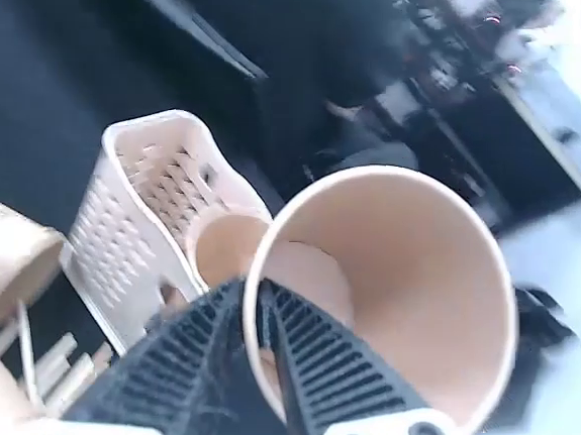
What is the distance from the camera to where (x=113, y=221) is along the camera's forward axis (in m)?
0.29

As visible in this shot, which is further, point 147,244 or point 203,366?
point 147,244

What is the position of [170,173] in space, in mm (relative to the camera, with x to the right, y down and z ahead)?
(-96, -36, 365)

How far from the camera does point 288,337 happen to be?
4.19 inches

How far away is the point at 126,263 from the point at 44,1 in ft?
1.14

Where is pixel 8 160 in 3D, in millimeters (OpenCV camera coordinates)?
(-236, -47, 382)

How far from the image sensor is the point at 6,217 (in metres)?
0.30

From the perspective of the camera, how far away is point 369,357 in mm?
98

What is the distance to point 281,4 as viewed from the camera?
0.50 metres

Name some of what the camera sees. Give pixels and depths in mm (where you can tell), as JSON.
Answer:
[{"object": "paper cup", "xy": [400, 285]}, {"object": "basket", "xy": [132, 218], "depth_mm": 277}]

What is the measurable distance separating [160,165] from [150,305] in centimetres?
10.9

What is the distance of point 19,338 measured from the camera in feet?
1.07

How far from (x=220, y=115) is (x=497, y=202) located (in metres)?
1.24

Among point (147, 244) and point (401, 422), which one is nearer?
point (401, 422)

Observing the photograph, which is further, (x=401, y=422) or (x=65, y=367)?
(x=65, y=367)

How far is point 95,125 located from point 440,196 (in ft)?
1.28

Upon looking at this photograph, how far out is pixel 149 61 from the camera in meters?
0.53

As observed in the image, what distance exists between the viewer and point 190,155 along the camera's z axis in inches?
13.63
